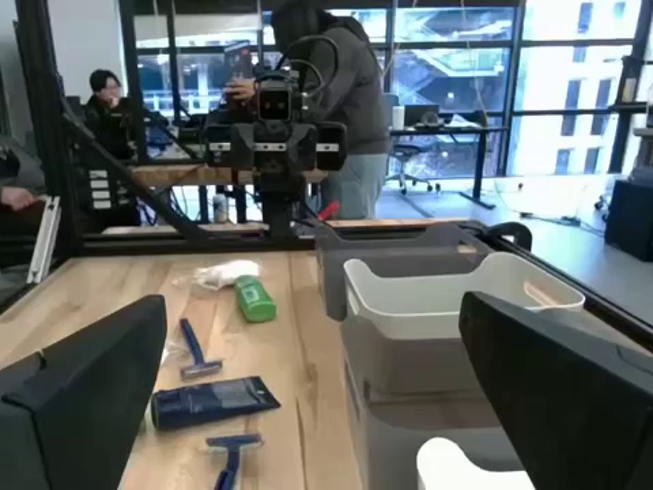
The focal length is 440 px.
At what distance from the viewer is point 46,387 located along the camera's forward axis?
6.0 centimetres

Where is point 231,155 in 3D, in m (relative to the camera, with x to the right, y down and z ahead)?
(-0.123, -0.115, 0.563)

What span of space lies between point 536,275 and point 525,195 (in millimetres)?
4579

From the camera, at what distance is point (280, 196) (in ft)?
2.464

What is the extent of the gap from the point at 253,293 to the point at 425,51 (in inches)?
179.05

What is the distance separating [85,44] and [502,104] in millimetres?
3875

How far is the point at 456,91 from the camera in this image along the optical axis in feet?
15.037

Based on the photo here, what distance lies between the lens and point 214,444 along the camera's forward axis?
329mm

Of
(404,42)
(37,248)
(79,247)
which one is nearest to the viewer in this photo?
(37,248)

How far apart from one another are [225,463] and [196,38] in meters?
4.043

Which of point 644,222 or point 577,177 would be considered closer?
point 644,222

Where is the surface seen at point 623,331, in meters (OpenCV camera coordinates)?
(0.319, 0.093, 0.510)

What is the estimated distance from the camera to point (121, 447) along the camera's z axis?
0.264 ft

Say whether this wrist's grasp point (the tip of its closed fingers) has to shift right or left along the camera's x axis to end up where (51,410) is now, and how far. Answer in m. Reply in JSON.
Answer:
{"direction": "left", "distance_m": 0.038}

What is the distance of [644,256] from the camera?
3.347 metres

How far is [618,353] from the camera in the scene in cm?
8.1

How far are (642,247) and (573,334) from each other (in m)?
3.915

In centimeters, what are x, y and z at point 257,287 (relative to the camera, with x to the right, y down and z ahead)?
(-8.7, 5.3, 55.0)

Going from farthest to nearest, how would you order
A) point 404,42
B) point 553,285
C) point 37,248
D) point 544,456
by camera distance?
point 404,42 > point 37,248 > point 553,285 > point 544,456

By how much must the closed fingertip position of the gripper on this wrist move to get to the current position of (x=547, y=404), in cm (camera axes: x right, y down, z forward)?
(4.2, 1.2, -2.1)

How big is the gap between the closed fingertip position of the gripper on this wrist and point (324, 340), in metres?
0.385

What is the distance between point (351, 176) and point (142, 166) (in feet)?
2.847

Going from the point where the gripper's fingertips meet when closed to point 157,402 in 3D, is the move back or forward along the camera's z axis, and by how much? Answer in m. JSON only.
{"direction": "forward", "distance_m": 0.225}

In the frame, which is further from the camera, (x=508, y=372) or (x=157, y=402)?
(x=157, y=402)

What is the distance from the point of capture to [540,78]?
451.0cm

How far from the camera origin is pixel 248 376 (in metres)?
0.415

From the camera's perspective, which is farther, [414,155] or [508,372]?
[414,155]
